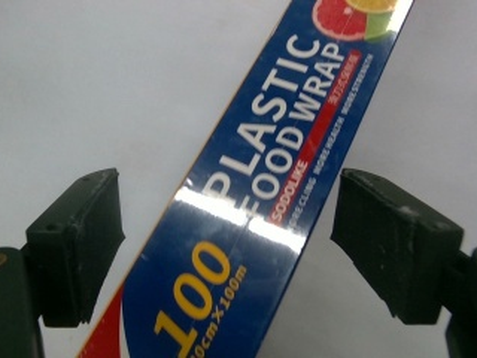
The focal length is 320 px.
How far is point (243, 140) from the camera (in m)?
0.126
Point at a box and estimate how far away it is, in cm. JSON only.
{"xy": [193, 305], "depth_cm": 10.6}
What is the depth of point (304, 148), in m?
0.121
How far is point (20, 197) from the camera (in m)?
0.195
